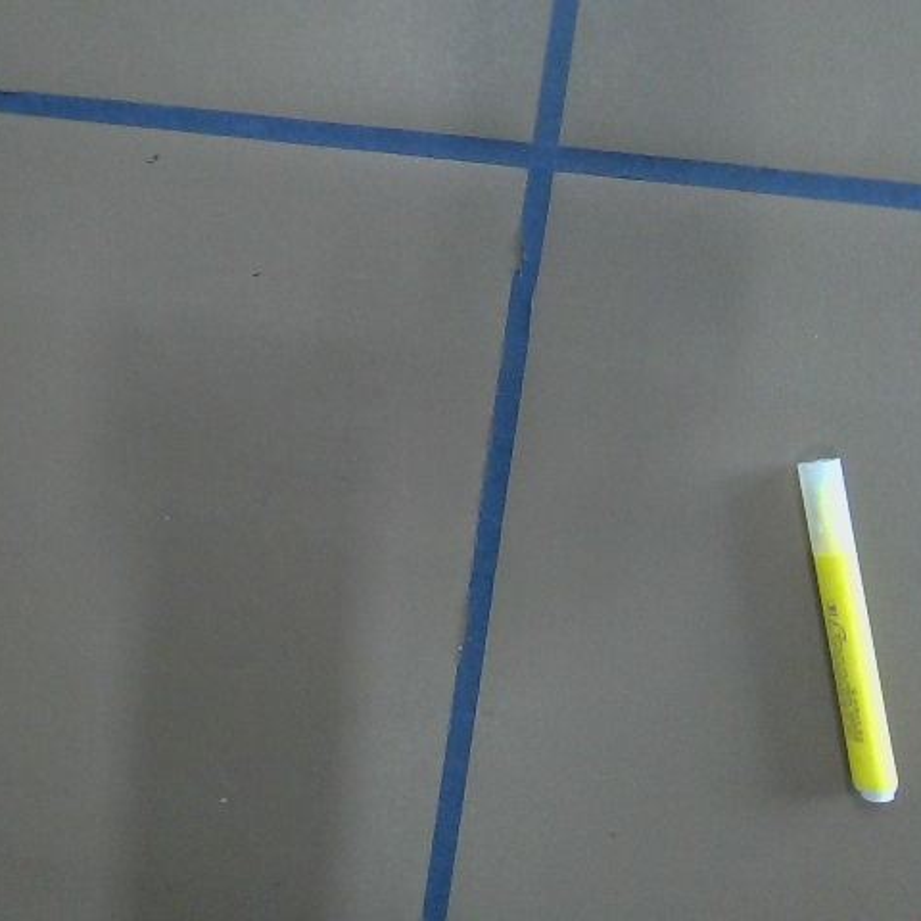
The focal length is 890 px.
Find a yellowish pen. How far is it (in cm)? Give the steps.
Location: (868, 737)
Endpoints: (817, 460), (878, 800)
Span in the image = sqrt((878 - 817)^2 + (800 - 460)^2) = 345 px
Actual span: about 13.5 cm
Depth = focal length * actual span / span in the image = 890 * 13.5 / 345 = 34.8 cm
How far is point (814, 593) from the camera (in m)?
0.35
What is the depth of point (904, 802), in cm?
35.0
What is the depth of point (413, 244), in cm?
36.1
